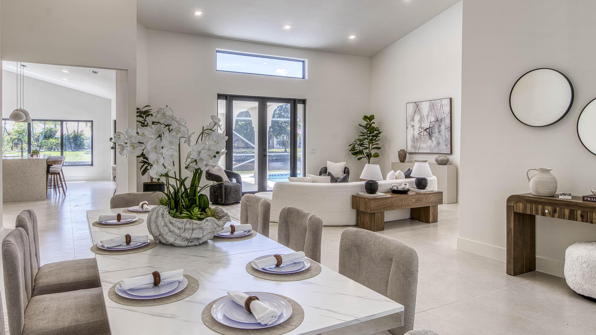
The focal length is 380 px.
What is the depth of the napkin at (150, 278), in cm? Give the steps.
Endpoints: (117, 285), (183, 274)
Real span ≈ 28.1 cm
Span in the image = sqrt((183 - 117)^2 + (285 - 274)^2) = 67 px
Depth = focal length * real span / span in the image = 380 * 28.1 / 67 = 159.4 cm
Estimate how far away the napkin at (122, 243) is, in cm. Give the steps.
Endpoints: (97, 245), (148, 238)
Real span ≈ 29.9 cm
Span in the image = sqrt((148 - 97)^2 + (245 - 238)^2) = 51 px
Depth = focal length * real span / span in the image = 380 * 29.9 / 51 = 222.8 cm
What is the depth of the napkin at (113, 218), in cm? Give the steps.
Endpoints: (97, 220), (133, 217)
Real span ≈ 27.3 cm
Span in the image = sqrt((133 - 97)^2 + (220 - 217)^2) = 36 px
Depth = focal length * real span / span in the image = 380 * 27.3 / 36 = 288.2 cm
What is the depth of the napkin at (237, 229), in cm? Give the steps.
Endpoints: (215, 234), (251, 225)
Real span ≈ 24.3 cm
Span in the image = sqrt((251 - 215)^2 + (234 - 225)^2) = 37 px
Depth = focal length * real span / span in the image = 380 * 24.3 / 37 = 249.6 cm
